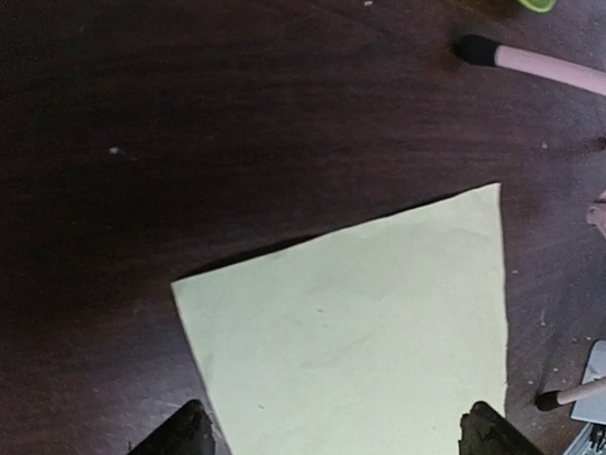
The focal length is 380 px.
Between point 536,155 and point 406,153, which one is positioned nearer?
point 406,153

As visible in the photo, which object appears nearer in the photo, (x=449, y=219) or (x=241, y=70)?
(x=241, y=70)

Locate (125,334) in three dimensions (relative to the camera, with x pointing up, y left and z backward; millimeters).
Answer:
(-40, 68, -129)

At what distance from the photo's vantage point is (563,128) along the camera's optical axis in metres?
0.289

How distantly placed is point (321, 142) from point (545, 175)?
0.729 feet

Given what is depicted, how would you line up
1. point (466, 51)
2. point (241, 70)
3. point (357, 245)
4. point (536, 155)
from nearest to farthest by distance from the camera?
point (241, 70) < point (357, 245) < point (466, 51) < point (536, 155)

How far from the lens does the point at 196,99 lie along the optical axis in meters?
0.138

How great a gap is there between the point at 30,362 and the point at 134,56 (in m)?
0.120

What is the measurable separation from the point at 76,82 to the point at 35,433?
135 mm

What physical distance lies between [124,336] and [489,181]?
0.227m

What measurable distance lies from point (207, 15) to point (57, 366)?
0.489 ft

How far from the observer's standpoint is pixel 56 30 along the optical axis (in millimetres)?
109

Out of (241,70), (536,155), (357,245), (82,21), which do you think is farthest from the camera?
(536,155)

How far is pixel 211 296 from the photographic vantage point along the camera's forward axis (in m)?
0.144

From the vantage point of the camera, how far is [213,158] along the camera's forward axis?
143 millimetres

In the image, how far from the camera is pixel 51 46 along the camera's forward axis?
108 mm

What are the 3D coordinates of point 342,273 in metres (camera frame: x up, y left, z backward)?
(-0.021, -0.018, -0.174)

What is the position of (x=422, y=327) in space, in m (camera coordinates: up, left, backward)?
(-0.057, -0.068, -0.203)

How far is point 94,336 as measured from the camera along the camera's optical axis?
123 mm

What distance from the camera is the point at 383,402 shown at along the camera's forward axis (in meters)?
0.192

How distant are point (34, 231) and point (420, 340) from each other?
0.644ft

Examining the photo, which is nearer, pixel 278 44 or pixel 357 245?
pixel 278 44

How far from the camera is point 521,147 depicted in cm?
24.8
